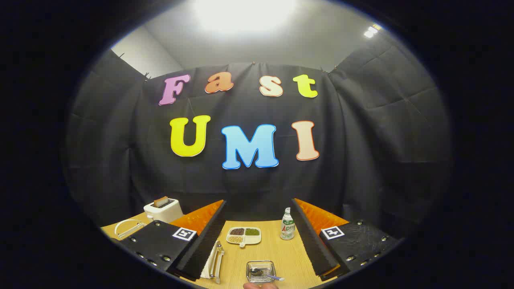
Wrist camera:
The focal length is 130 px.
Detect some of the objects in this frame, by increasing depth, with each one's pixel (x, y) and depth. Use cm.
white divided plate: [247, 240], 43.0 cm
white toaster: [168, 210], 43.1 cm
yellow letter U: [177, 125], 73.5 cm
blue letter M: [262, 141], 77.5 cm
orange letter a: [221, 81], 78.5 cm

